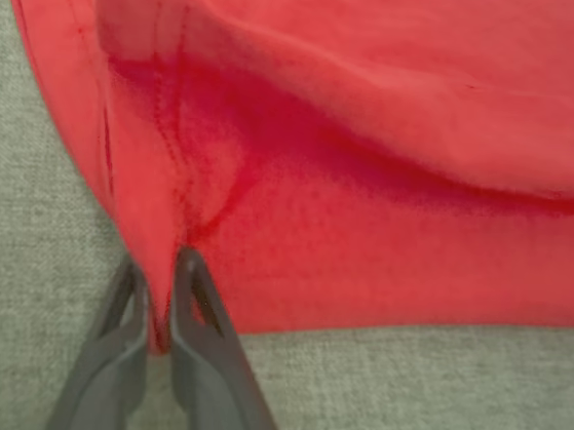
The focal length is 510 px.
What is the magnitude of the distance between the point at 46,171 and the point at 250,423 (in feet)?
0.224

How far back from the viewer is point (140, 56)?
117 mm

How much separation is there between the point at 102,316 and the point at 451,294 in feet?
0.273

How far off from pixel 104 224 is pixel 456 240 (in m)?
0.085

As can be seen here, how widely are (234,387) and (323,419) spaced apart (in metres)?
0.040

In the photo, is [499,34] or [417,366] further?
[499,34]

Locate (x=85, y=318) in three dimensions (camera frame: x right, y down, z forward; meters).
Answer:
(-0.038, 0.020, 0.090)

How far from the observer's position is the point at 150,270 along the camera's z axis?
0.294ft

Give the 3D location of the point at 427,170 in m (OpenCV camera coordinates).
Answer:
(0.034, -0.011, 0.139)

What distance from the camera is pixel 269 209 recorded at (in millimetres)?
118

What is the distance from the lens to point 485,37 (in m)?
0.181

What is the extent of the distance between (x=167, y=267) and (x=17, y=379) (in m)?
0.034

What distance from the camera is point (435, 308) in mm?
124

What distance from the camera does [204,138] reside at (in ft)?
0.389

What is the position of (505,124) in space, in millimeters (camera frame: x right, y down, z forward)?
(58, -25, 157)

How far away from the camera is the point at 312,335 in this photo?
10.8 cm

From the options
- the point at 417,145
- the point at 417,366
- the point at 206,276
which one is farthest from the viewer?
the point at 417,145

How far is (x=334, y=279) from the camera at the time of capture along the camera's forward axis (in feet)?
0.383

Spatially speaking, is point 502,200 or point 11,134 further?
point 502,200

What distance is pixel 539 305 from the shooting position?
0.136 meters

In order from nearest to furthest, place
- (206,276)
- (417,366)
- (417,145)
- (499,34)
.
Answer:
(206,276) → (417,366) → (417,145) → (499,34)

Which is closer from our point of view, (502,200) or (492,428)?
(492,428)
